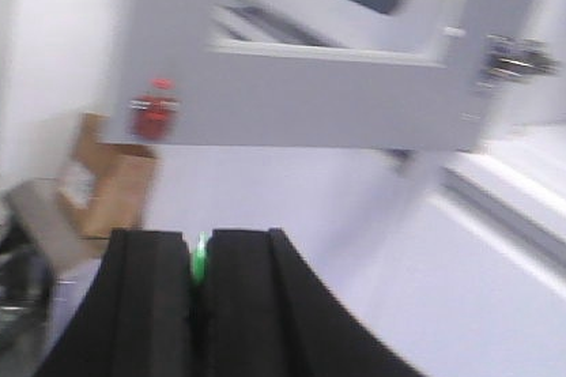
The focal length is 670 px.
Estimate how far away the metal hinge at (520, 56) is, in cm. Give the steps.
Actual size ≈ 4.6 cm
Endpoints: (520, 40), (520, 82)
Size in pixels = 82 − 40 = 42 px
Distance from the camera = focal length × actual size / size in pixels = 670 × 4.6 / 42 = 73.4 cm
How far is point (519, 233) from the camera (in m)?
0.685
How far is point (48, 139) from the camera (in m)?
1.773
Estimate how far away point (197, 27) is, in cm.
57.8
